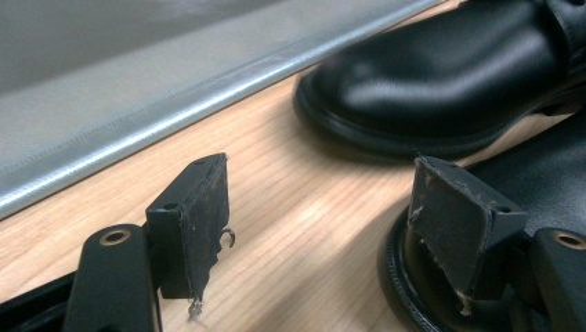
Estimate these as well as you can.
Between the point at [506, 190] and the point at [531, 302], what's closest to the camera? the point at [531, 302]
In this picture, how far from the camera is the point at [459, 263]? 7.7cm
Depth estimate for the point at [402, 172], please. 18.1cm
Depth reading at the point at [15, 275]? 13.0cm
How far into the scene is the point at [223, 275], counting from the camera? 13.7cm
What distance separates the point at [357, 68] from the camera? 15.4cm
